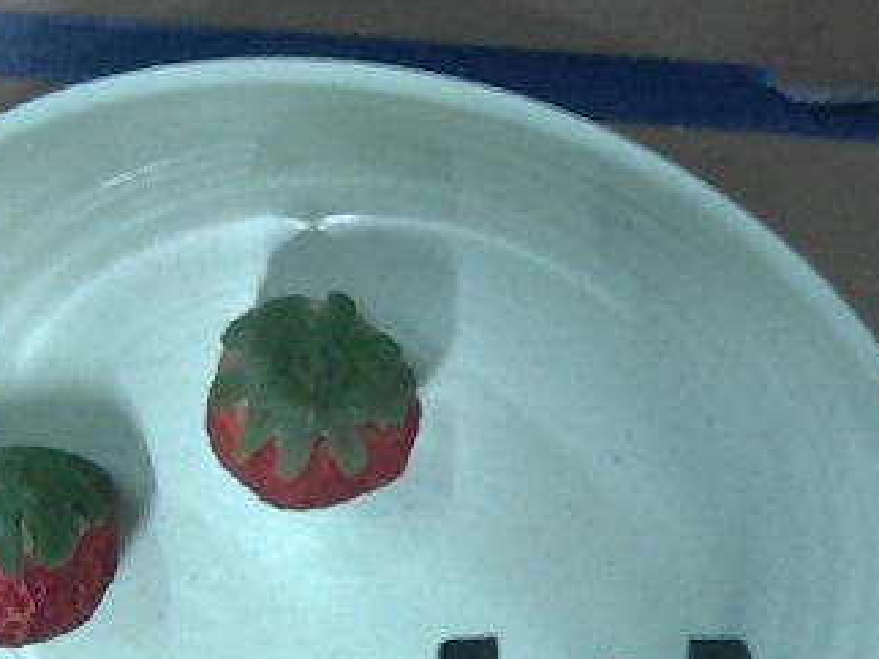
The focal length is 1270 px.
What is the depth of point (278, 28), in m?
0.180
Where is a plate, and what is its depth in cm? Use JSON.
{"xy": [676, 447], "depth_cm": 20.4}
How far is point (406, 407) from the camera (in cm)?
18.5
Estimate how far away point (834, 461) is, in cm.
19.3
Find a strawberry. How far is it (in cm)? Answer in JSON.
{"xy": [14, 535], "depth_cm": 19.5}
